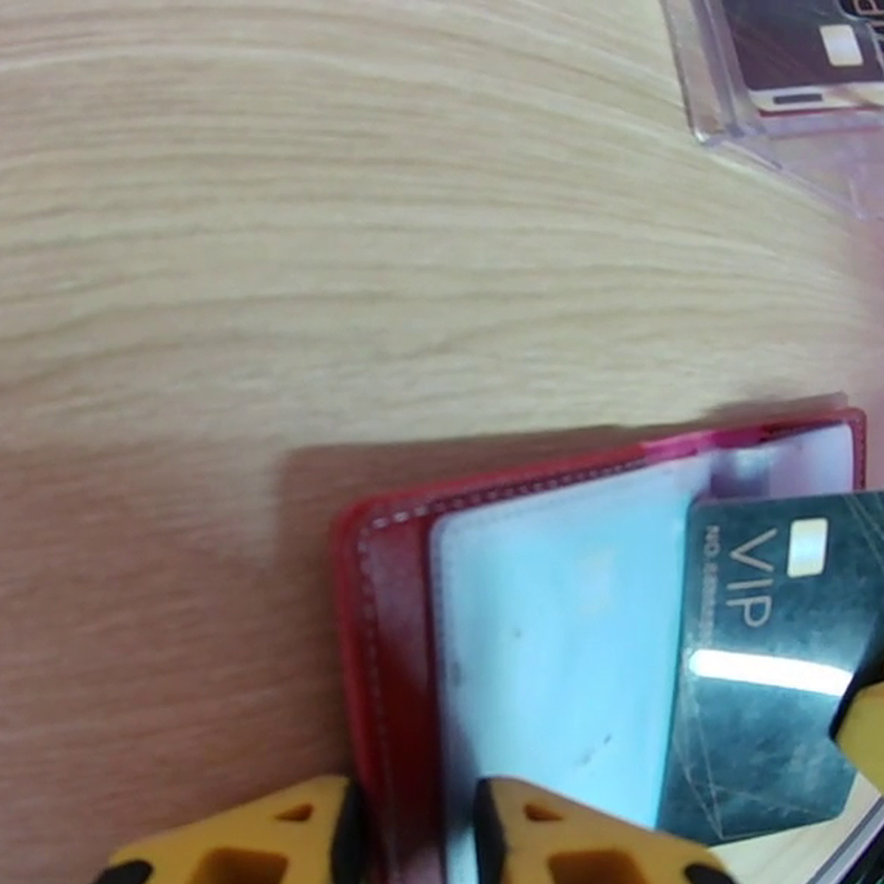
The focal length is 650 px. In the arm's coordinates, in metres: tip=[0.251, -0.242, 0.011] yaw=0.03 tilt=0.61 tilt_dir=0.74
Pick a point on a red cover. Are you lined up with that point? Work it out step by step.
Red cover: at (386, 693)
Spot straight below the gripper: (421, 799)
Error right in the image ≈ -0.006 m
Error up in the image ≈ 0.020 m
Image right, in the arm's axes = (cos(yaw), sin(yaw)) = (cos(0.03), sin(0.03)) = (1.000, 0.030)
Image up, in the arm's axes = (-sin(yaw), cos(yaw)) = (-0.030, 1.000)
Move = error right × image right + error up × image up = -0.006 × (1.000, 0.030) + 0.020 × (-0.030, 1.000) = (-0.007, 0.020) m
Target = tip + move = (0.251, -0.242) + (-0.007, 0.020) = (0.244, -0.222) m
Length of the move = √((-0.007)² + 0.020²) = 0.021 m
Lined up (within 0.02 m)? 0.021 ≥ 0.02, so no
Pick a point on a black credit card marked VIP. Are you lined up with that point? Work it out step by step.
Black credit card marked VIP: at (772, 665)
Spot straight below the gripper: (421, 799)
Error right in the image ≈ 0.074 m
Error up in the image ≈ 0.009 m
Image right, in the arm's axes = (cos(yaw), sin(yaw)) = (cos(0.03), sin(0.03)) = (1.000, 0.030)
Image up, in the arm's axes = (-sin(yaw), cos(yaw)) = (-0.030, 1.000)
Move = error right × image right + error up × image up = 0.074 × (1.000, 0.030) + 0.009 × (-0.030, 1.000) = (0.074, 0.011) m
Target = tip + move = (0.251, -0.242) + (0.074, 0.011) = (0.325, -0.231) m
Length of the move = √(0.074² + 0.011²) = 0.075 m
Lined up (within 0.02 m)? 0.075 ≥ 0.02, so no
